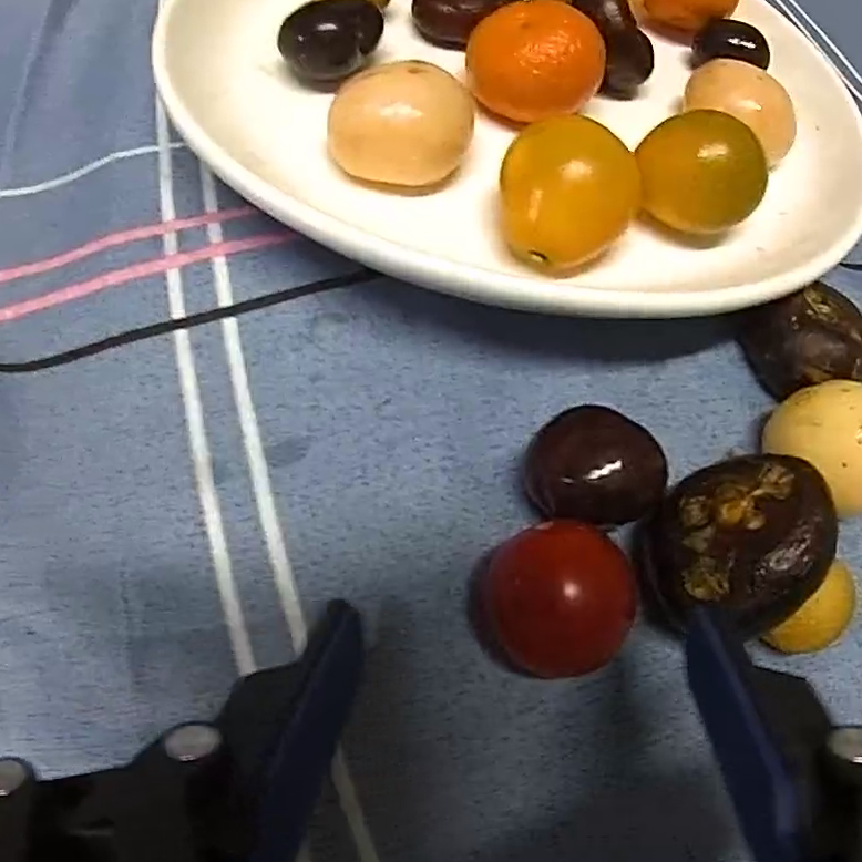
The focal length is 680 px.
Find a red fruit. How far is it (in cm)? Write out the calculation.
Position in the image: (562, 601)
Endpoints: (542, 523), (576, 675)
Span in the image = √((576 - 542)² + (675 - 523)²) = 156 px
Physical span ≈ 3.2 cm
Depth = focal length · physical span / span in the image = 680 · 3.2 / 156 = 13.9 cm
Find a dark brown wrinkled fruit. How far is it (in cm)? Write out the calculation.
Position in the image: (592, 465)
Endpoints: (524, 465), (666, 465)
Span in the image = 666 - 524 = 142 px
Physical span ≈ 3.2 cm
Depth = focal length · physical span / span in the image = 680 · 3.2 / 142 = 15.3 cm
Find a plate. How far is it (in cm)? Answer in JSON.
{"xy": [235, 105], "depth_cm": 17.9}
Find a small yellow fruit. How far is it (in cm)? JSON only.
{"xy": [820, 621], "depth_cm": 14.7}
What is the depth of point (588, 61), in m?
0.190
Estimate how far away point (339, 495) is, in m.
0.154
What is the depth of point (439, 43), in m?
0.223
